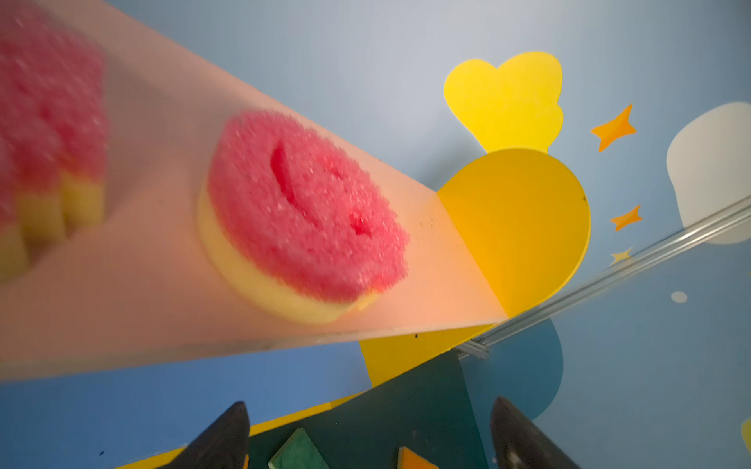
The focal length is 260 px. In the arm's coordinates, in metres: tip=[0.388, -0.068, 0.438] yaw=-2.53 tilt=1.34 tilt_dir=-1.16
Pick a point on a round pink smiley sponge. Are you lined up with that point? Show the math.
Round pink smiley sponge: at (303, 237)
Going straight down, the gripper lands at: (329, 431)
Error right in the image ≈ -0.042 m
Error up in the image ≈ 0.046 m
Image right, in the arm's axes = (cos(yaw), sin(yaw)) = (cos(-2.53), sin(-2.53)) = (-0.819, -0.574)
Image up, in the arm's axes = (-sin(yaw), cos(yaw)) = (0.574, -0.819)
Move = error right × image right + error up × image up = -0.042 × (-0.819, -0.574) + 0.046 × (0.574, -0.819) = (0.061, -0.014) m
Target = tip + move = (0.388, -0.068) + (0.061, -0.014) = (0.449, -0.082) m
Length of the move = √(0.061² + (-0.014)²) = 0.063 m
Lined up (within 0.02 m)? 0.063 ≥ 0.02, so no
